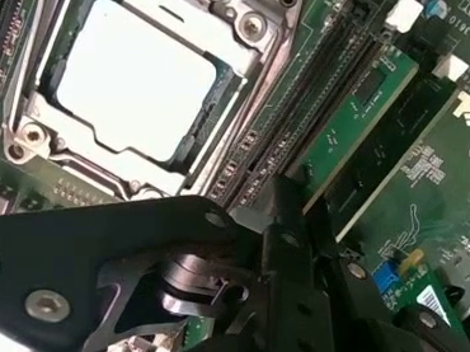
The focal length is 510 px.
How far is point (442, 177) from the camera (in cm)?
18.0
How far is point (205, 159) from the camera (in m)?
0.177
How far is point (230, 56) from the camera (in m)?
0.158
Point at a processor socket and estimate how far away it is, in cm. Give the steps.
Pixel: (153, 59)
Edge pixels: (33, 31), (259, 107)
Span in the image = sqrt((259 - 33)**2 + (107 - 31)**2) = 238 px
Real span ~ 7.6 cm
Depth = focal length * real span / span in the image = 510 * 7.6 / 238 = 16.3 cm
